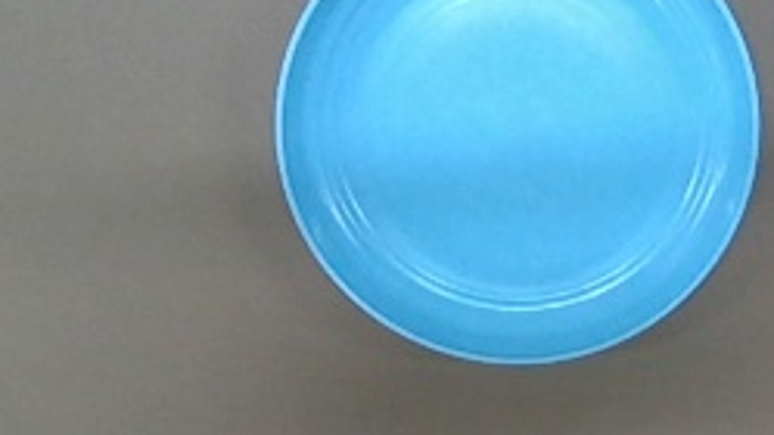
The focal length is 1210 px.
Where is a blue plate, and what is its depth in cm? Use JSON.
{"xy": [514, 91], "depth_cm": 50.6}
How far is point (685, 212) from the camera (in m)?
0.513
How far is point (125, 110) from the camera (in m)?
0.511
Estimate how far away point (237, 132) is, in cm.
51.4
